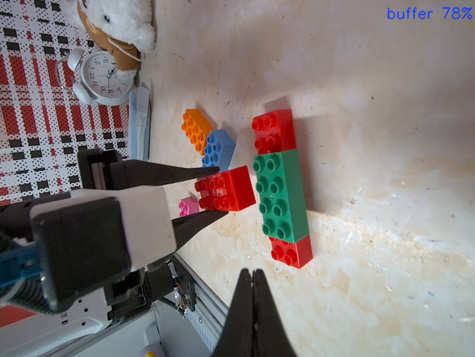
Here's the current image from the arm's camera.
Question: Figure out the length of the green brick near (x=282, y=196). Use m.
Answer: 0.063 m

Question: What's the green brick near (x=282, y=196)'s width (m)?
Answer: 0.035 m

